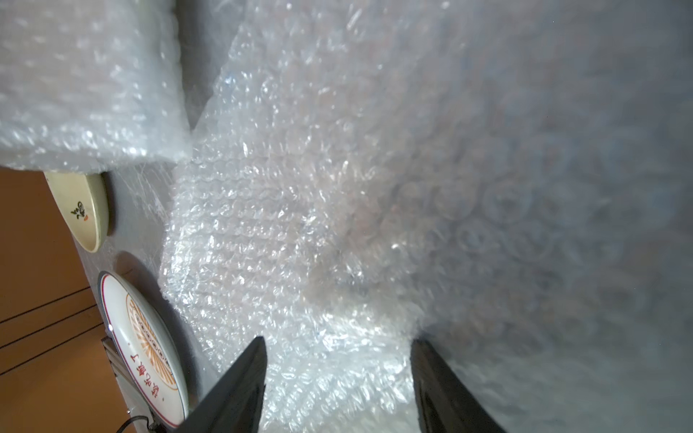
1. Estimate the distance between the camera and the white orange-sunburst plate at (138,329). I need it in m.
It's 0.295 metres away.
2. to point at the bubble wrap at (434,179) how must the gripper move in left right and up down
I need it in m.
0.030 metres to the right and 0.062 metres up, then it's aligned.
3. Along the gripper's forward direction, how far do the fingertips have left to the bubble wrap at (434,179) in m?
0.012 metres ahead.
